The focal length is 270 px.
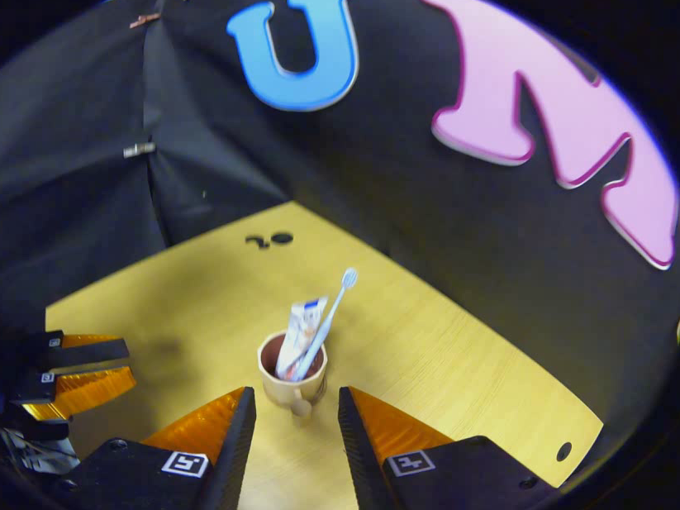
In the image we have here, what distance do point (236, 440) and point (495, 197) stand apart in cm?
35.1

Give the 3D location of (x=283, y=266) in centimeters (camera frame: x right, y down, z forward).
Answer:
(-11.5, 2.7, 53.3)

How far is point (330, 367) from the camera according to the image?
35.4cm

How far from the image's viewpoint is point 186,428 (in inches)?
2.90

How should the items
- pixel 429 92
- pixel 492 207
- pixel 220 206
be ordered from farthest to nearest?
pixel 220 206, pixel 492 207, pixel 429 92

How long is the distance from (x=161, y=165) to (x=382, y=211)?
2.439 ft

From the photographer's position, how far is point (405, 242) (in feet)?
1.569

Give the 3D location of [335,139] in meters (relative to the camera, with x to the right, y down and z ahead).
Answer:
(0.000, -0.217, 0.401)

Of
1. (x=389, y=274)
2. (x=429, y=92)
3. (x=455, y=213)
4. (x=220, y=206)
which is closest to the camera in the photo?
(x=429, y=92)

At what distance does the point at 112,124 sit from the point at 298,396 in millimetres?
951

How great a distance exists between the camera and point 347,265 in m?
0.544

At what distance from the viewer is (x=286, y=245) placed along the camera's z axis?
0.592 m

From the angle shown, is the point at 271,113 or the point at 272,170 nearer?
the point at 271,113

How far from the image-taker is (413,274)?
52.0 centimetres

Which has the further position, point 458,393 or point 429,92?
point 458,393

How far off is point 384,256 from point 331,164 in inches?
9.64

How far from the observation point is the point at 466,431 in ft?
0.896

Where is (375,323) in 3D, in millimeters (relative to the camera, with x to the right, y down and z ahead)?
(62, 128, 427)

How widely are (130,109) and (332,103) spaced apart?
28.11 inches

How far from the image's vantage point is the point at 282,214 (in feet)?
2.292

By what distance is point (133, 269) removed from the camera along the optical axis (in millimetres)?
506

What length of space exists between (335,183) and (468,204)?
0.272 metres

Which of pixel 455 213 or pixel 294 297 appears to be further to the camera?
pixel 294 297
